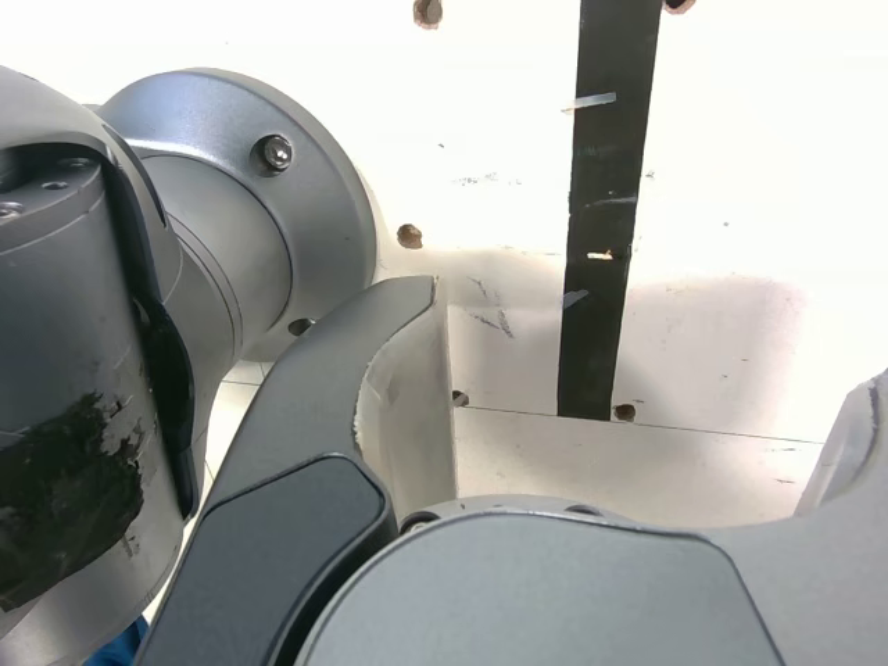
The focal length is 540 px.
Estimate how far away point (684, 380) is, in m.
0.19
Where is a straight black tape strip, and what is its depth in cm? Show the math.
Pixel: (607, 208)
Edges: (569, 205), (635, 210)
Apparent span = sqrt((635 - 569)**2 + (210 - 205)**2) = 66 px
Actual span ~ 2.0 cm
Depth = focal length * actual span / apparent span = 540 * 2.0 / 66 = 16.4 cm
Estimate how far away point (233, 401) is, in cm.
25.2
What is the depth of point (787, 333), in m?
0.18
